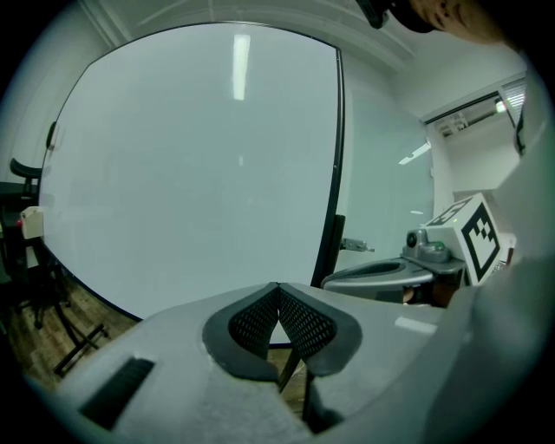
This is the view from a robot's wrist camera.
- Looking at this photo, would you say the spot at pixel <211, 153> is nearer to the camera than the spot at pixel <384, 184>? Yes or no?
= yes
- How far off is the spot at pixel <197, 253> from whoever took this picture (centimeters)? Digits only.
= 24.1
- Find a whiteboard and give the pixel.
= <192, 166>
